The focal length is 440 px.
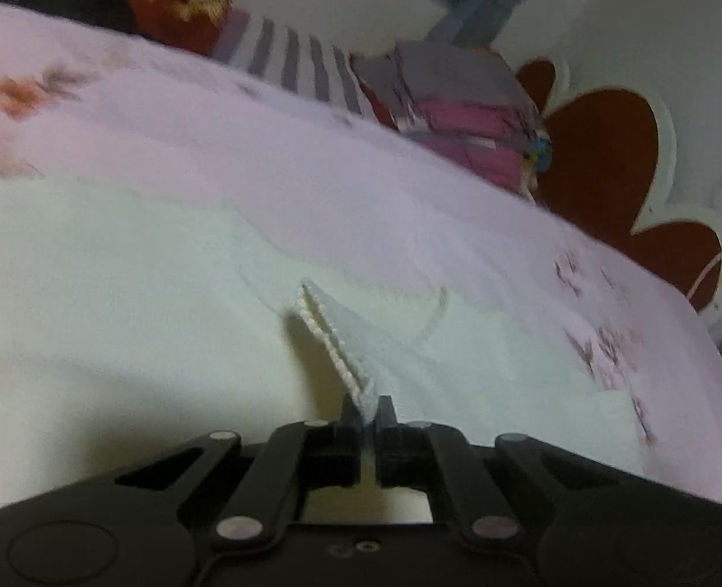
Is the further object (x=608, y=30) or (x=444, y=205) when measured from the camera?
(x=608, y=30)

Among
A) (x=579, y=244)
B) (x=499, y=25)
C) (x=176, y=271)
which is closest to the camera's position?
(x=176, y=271)

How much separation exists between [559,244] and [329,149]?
1.066 feet

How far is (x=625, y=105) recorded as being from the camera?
118.5 cm

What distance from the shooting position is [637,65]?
1.208 metres

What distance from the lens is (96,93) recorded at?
0.769 ft

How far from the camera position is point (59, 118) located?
8.01 inches

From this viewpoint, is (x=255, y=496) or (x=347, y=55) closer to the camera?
(x=255, y=496)

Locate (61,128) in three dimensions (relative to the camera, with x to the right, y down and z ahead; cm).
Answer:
(-17.8, -9.8, 20.0)

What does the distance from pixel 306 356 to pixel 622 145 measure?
1.423 meters

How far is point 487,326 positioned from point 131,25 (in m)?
0.938

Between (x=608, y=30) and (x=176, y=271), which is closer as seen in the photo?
(x=176, y=271)

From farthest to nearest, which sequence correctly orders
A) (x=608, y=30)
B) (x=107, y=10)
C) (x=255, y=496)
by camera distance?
(x=608, y=30) → (x=107, y=10) → (x=255, y=496)

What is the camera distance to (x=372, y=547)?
0.190 ft

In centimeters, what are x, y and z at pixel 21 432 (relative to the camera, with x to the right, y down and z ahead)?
(-11.5, 4.6, 10.9)

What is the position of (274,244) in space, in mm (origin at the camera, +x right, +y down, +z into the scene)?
(-48, -27, 239)

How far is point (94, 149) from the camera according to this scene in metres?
0.206

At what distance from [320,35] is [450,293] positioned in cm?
163.3

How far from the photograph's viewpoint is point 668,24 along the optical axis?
1082 millimetres

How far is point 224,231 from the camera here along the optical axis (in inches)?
8.85

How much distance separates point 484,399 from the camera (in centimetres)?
23.8

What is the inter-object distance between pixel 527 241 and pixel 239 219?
12.91 inches

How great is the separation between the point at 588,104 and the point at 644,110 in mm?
252
